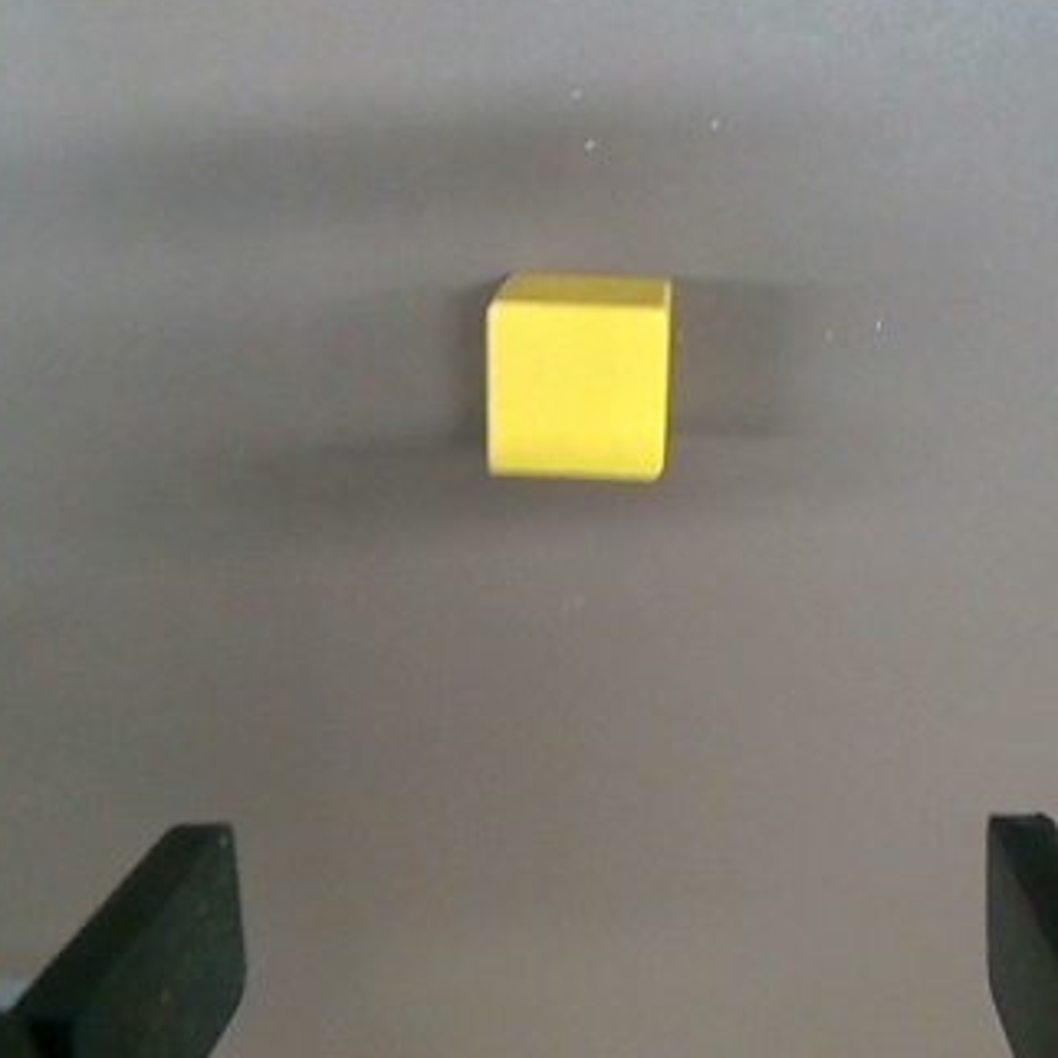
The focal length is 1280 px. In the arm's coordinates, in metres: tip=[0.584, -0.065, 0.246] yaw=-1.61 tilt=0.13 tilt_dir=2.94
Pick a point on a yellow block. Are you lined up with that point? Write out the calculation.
Yellow block: pixel (576, 343)
Going straight down, the gripper lands at: (668, 409)
Error right in the picture ≈ -0.026 m
Error up in the picture ≈ 0.020 m
Picture right, in the arm's axes = (cos(yaw), sin(yaw)) = (cos(-1.61), sin(-1.61)) = (-0.039, -0.999)
Picture up, in the arm's axes = (-sin(yaw), cos(yaw)) = (0.999, -0.039)
Move = error right × picture right + error up × picture up = -0.026 × (-0.039, -0.999) + 0.020 × (0.999, -0.039) = (0.021, 0.025) m
Goal = tip + move = (0.584, -0.065) + (0.021, 0.025) = (0.605, -0.040) m
Distance to move = √(0.021² + 0.025²) = 0.033 m
Lined up (within 0.02 m)? 0.033 ≥ 0.02, so no
